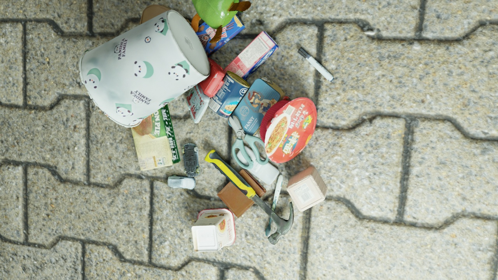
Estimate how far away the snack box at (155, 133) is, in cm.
110.6
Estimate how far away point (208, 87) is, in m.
0.98
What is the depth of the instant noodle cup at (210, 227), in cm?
105.4
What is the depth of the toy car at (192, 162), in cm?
110.0
